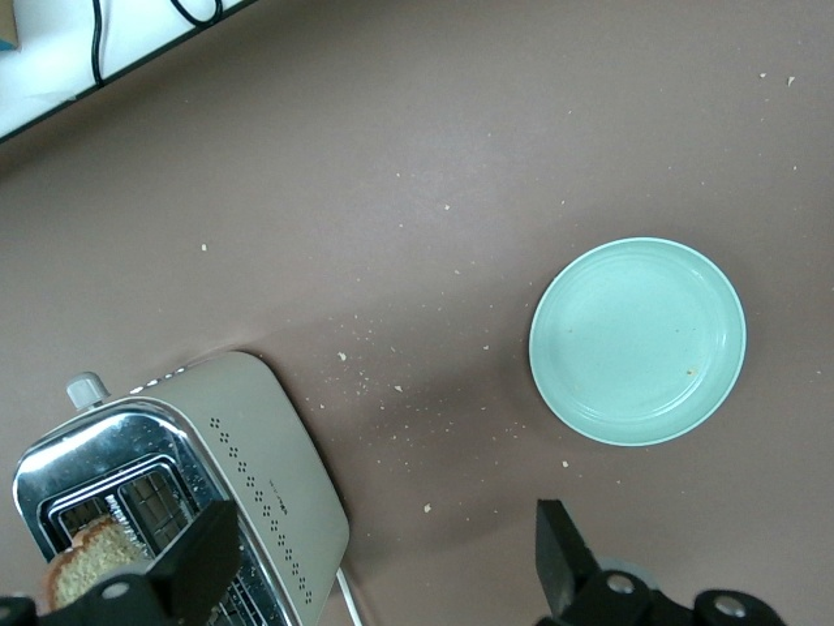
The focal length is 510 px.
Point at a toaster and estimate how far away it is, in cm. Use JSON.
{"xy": [213, 431], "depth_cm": 37.0}
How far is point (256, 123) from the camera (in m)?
0.48
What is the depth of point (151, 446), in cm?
34.4
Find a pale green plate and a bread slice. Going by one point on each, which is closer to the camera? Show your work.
Pale green plate: at (639, 335), depth ≈ 48.4 cm
Bread slice: at (102, 548), depth ≈ 35.6 cm
Comparison: 35.6 < 48.4
Closer to the camera: bread slice
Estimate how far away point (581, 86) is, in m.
0.46
